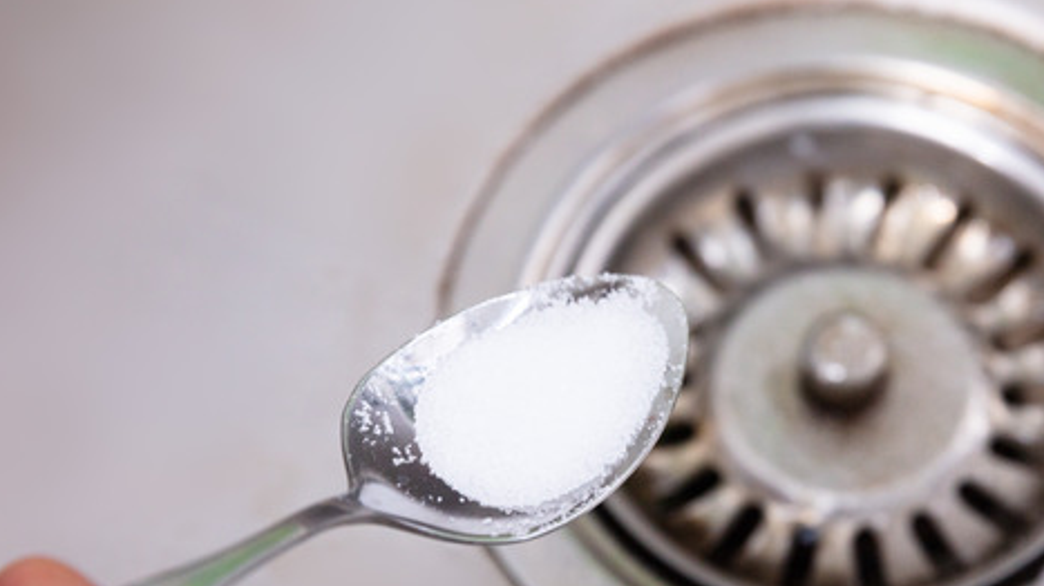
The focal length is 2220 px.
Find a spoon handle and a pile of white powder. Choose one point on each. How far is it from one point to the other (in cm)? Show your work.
Spoon handle: at (209, 578), depth ≈ 24.9 cm
Pile of white powder: at (542, 401), depth ≈ 28.8 cm
Difference in the image plane ≈ 3.9 cm
Depth difference = 28.8 − 24.9 = 3.9 cm
Straight-line distance = √(difference in the image plane² + depth difference²) = √(3.9² + 3.9²) = 5.5 cm
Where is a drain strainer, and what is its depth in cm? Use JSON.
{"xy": [888, 363], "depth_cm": 33.2}
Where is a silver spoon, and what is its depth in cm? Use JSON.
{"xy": [401, 468], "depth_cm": 28.0}
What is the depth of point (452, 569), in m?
0.309
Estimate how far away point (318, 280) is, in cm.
33.0
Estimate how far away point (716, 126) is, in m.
0.337
